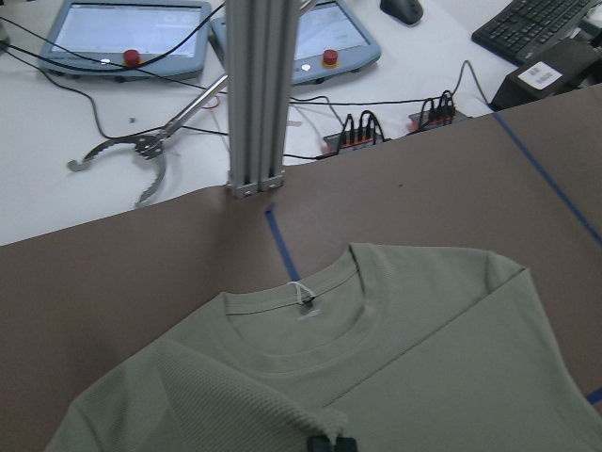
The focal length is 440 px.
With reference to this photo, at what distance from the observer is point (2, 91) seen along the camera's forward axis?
77.1 cm

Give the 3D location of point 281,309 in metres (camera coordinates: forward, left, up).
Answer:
(0.482, 0.022, -0.089)

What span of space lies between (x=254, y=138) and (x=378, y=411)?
1.025 ft

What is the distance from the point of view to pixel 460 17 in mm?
1028

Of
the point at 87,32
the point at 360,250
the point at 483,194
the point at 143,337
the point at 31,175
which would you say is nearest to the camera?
the point at 143,337

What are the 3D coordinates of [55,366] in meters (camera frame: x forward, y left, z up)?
(0.430, 0.243, -0.136)

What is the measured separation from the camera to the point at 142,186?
684mm

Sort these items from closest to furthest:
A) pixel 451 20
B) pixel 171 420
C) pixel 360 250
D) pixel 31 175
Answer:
pixel 171 420 < pixel 360 250 < pixel 31 175 < pixel 451 20

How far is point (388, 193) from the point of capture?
23.05 inches

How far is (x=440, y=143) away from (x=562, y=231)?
0.20m

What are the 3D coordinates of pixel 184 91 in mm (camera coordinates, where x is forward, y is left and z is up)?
(813, 217, 254)

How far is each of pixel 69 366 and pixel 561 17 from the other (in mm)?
1212

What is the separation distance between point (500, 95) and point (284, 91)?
56.4 cm

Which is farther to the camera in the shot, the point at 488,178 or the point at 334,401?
the point at 488,178

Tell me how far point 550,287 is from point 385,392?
0.823 feet

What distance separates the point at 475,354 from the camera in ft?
1.55

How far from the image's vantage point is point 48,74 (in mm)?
804

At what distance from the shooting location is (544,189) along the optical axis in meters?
0.61

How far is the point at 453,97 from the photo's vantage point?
34.19 inches

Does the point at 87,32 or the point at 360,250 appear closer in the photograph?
the point at 360,250

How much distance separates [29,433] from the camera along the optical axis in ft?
1.30

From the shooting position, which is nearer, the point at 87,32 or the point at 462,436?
the point at 462,436

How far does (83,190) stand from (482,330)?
59.2cm
